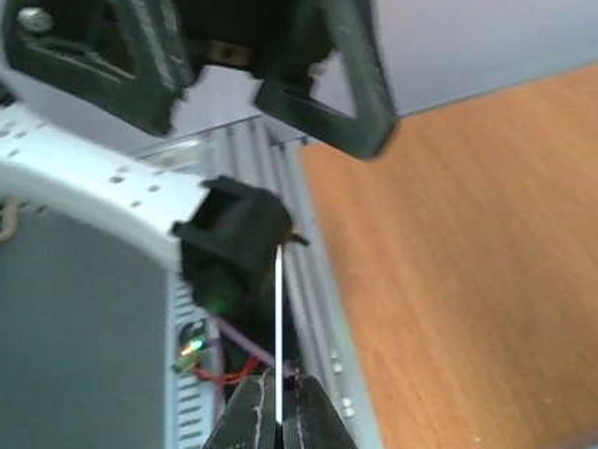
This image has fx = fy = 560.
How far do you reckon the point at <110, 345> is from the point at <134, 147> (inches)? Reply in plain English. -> They're about 11.9 inches apart.
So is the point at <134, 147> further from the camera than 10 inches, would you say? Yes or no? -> Yes.
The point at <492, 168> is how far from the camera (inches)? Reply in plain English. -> 22.9 inches.
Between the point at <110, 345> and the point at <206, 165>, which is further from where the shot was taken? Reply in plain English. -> That would be the point at <206, 165>.
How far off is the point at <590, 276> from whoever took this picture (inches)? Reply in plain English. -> 18.7 inches.
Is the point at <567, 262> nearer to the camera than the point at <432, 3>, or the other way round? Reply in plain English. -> The point at <567, 262> is closest.
